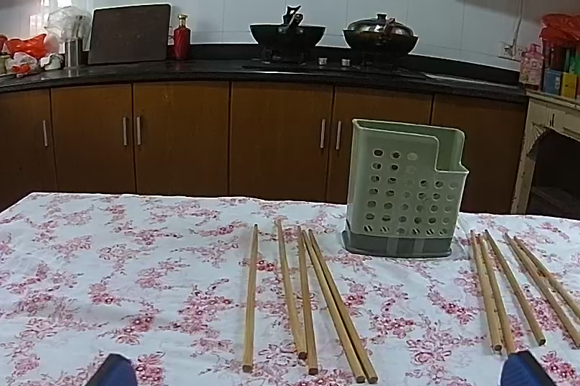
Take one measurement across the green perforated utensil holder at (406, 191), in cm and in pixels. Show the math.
Actual size: about 13.2 cm
Endpoints: (348, 185), (462, 197)
Size in pixels = sqrt((462 - 348)^2 + (197 - 185)^2) = 115 px
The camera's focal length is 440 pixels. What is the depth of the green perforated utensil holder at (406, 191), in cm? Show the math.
Distance = focal length * actual size / size in pixels = 440 * 13.2 / 115 = 50.5 cm
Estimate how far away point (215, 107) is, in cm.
156.1
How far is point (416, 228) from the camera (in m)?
0.498
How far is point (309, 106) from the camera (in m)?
1.586
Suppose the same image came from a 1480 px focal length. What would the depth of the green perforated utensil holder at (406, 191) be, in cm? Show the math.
Distance = focal length * actual size / size in pixels = 1480 * 13.2 / 115 = 169.9 cm
